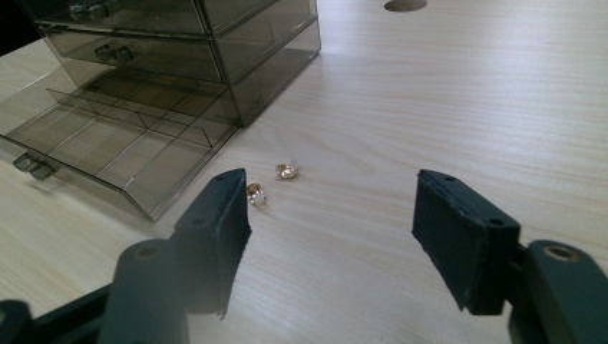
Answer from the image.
Is the open drawer at pixel [115, 154] out past 10 centimetres from the camera? Yep.
what is distance between the open drawer at pixel [115, 154] and the spot at pixel [537, 191]
Report lengths in cm. Number only. 28
From where the camera stands, is the spot at pixel [297, 164] or the spot at pixel [284, 116] closer? spot at pixel [297, 164]
How far from the spot at pixel [284, 116] is the spot at pixel [297, 164]? Report lengths in cm. Number only. 6
please estimate depth for the spot at pixel [405, 17]
Report lengths in cm. Number only. 34
